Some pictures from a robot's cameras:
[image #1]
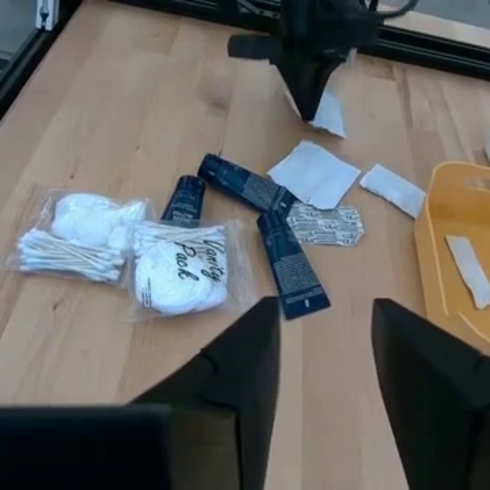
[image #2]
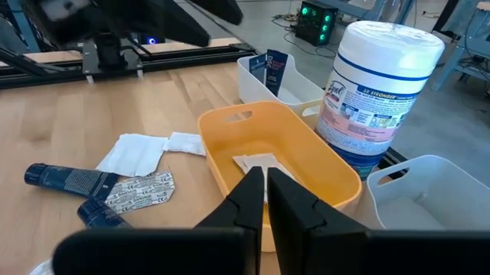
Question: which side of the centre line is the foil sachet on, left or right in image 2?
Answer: left

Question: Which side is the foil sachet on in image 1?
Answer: right

